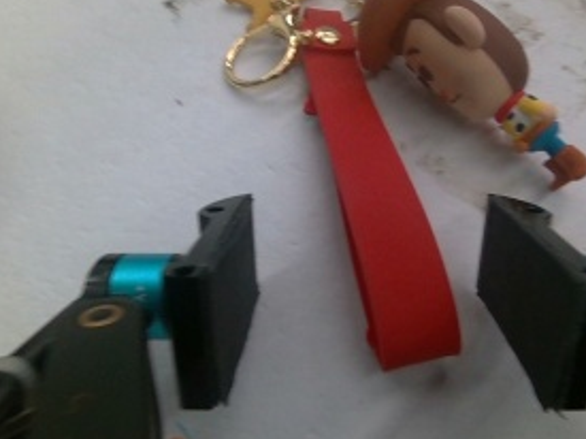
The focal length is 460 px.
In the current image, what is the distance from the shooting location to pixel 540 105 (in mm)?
112

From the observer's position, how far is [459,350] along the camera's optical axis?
0.09 m

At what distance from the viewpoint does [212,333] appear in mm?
70

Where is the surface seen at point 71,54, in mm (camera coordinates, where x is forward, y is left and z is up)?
(146, 67, 50)

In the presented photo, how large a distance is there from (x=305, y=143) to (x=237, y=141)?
19 mm

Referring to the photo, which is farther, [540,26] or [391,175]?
[540,26]

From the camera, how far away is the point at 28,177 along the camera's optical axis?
124mm

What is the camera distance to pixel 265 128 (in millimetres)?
132

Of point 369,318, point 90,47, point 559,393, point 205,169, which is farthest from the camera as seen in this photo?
point 90,47

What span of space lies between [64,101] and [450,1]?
0.11 metres

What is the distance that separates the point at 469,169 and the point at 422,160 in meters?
0.01

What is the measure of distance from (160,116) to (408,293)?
8.6 centimetres

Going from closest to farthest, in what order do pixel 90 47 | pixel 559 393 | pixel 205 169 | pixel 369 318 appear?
pixel 559 393 → pixel 369 318 → pixel 205 169 → pixel 90 47

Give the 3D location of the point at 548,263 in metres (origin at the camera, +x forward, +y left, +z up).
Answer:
(0.070, -0.041, -0.007)

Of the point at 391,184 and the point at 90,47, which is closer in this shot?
the point at 391,184

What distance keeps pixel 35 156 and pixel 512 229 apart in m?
0.12

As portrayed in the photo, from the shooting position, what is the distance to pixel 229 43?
149 millimetres

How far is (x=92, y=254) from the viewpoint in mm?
114

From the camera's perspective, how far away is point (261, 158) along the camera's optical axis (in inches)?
5.00

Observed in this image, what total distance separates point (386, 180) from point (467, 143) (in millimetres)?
37

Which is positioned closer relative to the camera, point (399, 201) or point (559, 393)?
point (559, 393)

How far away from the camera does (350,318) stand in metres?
0.10

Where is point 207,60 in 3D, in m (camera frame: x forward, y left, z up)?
(0.145, 0.026, 0.049)
